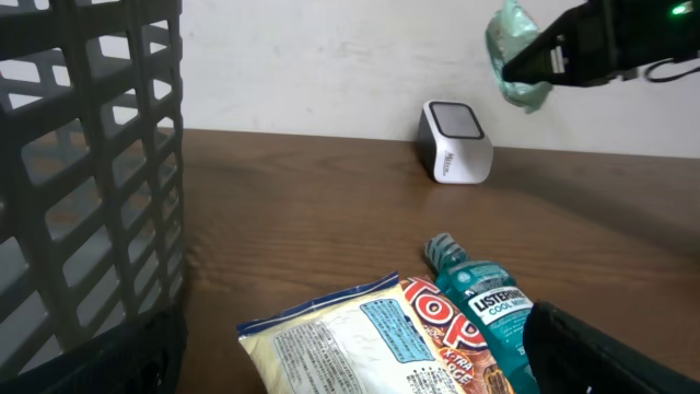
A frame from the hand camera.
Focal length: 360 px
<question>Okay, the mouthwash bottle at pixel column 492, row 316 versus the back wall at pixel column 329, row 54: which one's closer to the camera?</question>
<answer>the mouthwash bottle</answer>
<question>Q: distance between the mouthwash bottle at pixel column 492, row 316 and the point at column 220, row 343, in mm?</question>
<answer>~205 mm</answer>
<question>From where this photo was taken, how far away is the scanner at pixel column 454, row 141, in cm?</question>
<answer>~48.3 cm</answer>
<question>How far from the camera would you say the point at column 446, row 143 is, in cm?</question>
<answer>~47.8 cm</answer>
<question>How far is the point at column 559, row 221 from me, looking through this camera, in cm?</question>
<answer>~46.2 cm</answer>
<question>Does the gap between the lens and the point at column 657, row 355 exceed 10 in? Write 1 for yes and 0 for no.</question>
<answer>1</answer>
